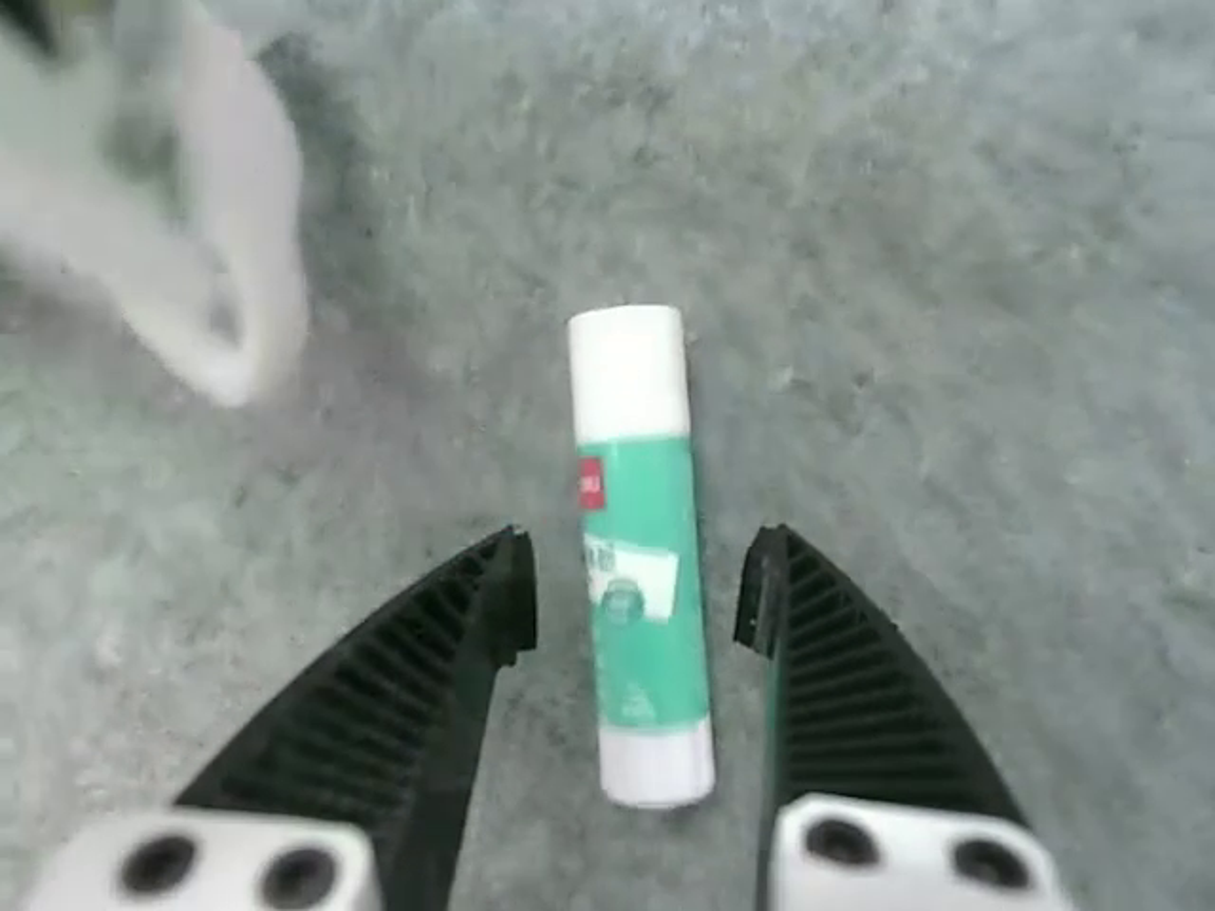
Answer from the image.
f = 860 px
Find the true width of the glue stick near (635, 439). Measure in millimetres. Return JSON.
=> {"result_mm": 20}
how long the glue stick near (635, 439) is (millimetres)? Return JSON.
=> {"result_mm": 85}
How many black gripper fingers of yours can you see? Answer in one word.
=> Two
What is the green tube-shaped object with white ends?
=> A glue stick
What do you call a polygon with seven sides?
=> A heptagon
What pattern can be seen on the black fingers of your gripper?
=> They have a row of parallel ridges.
